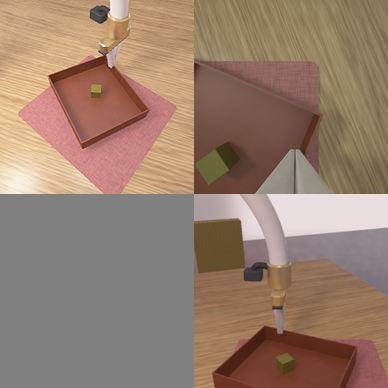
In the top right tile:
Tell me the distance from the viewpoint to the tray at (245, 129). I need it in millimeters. 172 mm
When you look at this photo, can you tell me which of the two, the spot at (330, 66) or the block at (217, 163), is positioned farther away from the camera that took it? the spot at (330, 66)
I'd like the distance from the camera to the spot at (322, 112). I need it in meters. 0.176 m
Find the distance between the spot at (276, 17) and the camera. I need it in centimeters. 18.4 cm
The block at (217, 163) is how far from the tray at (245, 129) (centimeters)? 4.7 cm
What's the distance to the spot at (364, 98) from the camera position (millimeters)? 175 mm
